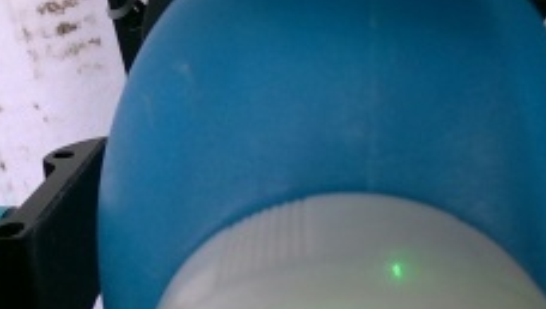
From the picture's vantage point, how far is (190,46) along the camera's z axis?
3.00 inches

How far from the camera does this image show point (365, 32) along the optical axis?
74mm

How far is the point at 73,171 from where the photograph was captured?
0.10 m

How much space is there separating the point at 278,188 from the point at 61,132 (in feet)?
0.73

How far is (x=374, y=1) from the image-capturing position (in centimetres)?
7.5

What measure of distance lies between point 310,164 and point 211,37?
0.92 inches

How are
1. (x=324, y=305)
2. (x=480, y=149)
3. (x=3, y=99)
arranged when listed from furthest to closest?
(x=3, y=99), (x=480, y=149), (x=324, y=305)

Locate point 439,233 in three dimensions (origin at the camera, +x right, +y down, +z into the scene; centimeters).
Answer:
(2.1, 1.0, 6.6)

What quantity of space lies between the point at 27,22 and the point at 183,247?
8.61 inches

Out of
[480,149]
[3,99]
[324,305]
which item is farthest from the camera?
[3,99]

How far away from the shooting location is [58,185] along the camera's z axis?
10.0 centimetres

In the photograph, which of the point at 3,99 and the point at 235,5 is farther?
the point at 3,99

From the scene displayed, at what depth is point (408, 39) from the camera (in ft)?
0.24

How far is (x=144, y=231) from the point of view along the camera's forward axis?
78 mm

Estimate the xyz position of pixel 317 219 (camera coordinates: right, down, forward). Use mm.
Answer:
(6, 8, 68)

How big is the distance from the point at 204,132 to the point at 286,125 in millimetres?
12

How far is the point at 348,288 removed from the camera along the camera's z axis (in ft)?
0.18

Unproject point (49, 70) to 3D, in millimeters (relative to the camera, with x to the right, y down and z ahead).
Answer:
(-113, -42, 254)

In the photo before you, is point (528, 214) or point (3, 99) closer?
point (528, 214)

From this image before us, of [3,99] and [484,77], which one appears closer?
[484,77]

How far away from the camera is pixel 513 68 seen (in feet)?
0.25

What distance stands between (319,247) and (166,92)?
0.108 ft

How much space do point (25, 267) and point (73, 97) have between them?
0.623 feet
